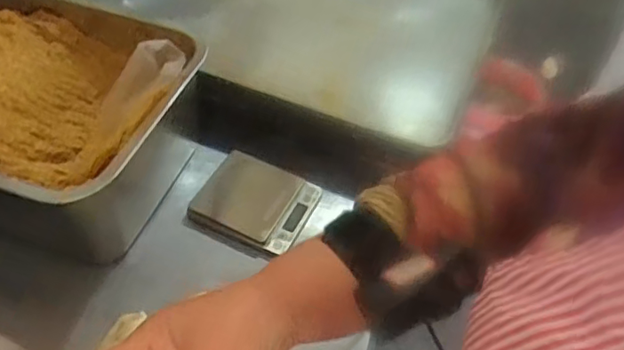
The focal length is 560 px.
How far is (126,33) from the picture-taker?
2.088 ft

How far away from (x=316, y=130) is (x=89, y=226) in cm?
28.4

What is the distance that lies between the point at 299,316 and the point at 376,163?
397 millimetres

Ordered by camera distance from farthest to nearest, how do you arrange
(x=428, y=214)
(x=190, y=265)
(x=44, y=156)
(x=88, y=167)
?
(x=190, y=265)
(x=44, y=156)
(x=88, y=167)
(x=428, y=214)

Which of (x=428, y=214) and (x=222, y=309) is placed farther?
(x=428, y=214)

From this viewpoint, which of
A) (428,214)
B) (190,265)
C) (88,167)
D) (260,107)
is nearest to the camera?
(428,214)

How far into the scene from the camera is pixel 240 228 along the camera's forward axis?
619 mm

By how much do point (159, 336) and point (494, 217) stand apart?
0.207m

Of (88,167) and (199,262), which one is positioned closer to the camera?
(88,167)

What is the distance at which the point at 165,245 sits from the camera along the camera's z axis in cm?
63.1

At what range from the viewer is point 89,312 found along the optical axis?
1.918 ft

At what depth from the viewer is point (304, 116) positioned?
2.237 ft

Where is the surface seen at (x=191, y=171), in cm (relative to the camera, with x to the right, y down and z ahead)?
(-14.8, -0.5, 68.5)

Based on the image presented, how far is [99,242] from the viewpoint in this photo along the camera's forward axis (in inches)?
23.31

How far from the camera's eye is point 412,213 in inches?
13.63

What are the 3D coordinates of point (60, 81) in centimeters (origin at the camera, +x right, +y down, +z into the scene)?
(-28.7, -10.7, 63.7)

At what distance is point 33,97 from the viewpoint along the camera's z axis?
0.601 metres

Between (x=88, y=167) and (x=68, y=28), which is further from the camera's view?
(x=68, y=28)

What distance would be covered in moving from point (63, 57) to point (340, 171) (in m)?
0.361

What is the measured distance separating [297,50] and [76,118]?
294mm

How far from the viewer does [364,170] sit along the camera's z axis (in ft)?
2.330

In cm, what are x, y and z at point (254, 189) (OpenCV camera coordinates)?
(-6.7, 1.7, 65.1)

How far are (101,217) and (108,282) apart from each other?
7.3 centimetres
